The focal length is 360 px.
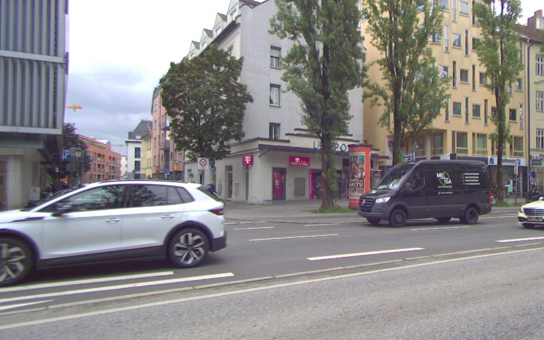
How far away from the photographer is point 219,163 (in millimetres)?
34931

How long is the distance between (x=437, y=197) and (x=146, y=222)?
1170cm

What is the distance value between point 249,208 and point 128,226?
2278 mm

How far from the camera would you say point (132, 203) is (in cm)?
673

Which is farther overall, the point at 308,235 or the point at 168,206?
the point at 308,235

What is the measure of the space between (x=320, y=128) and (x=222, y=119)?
829cm

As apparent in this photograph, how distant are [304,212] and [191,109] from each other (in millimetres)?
10553

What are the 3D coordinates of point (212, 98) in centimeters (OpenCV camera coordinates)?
(-384, -446, 2434)

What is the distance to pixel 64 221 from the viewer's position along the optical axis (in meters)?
6.22

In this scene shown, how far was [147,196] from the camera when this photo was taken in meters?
7.07

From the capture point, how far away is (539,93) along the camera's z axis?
3647 centimetres

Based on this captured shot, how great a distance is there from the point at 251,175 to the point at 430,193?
16194 mm

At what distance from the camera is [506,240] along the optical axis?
9.15m

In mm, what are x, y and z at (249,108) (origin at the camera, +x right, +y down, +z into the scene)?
(-1942, -5027, 31433)

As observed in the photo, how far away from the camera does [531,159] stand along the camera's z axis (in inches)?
1369

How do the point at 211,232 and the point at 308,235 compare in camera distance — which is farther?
the point at 308,235

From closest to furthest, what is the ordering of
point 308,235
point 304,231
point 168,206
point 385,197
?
point 168,206 → point 308,235 → point 304,231 → point 385,197

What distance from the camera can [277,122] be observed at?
32.8m

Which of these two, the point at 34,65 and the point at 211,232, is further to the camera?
the point at 34,65

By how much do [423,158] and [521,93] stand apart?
1240 cm

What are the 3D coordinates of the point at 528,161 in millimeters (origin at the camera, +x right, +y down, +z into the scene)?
(26302, -893, 35270)

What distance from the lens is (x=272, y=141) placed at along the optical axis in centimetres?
2832

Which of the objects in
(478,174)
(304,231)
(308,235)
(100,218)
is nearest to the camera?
(100,218)
